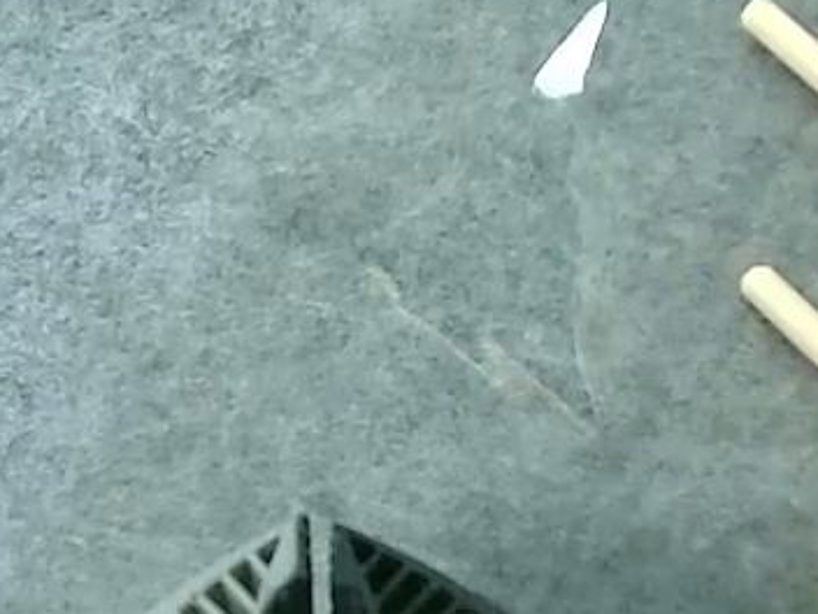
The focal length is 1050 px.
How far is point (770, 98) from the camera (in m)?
0.15
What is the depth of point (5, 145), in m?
0.17
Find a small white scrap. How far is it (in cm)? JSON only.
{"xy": [572, 50], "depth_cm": 15.6}
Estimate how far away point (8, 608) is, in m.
0.15
